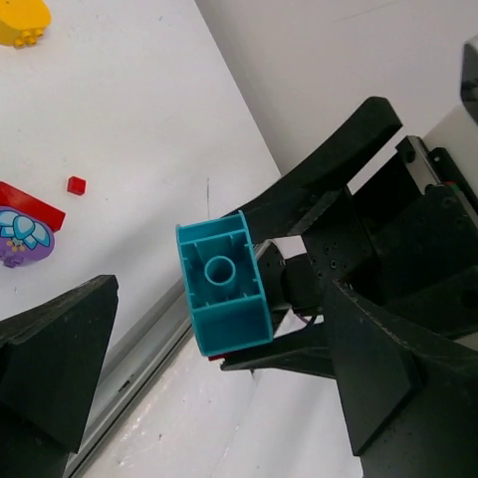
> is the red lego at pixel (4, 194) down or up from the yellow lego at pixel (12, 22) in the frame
down
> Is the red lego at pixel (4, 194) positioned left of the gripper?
yep
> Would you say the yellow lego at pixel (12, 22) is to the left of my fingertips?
yep
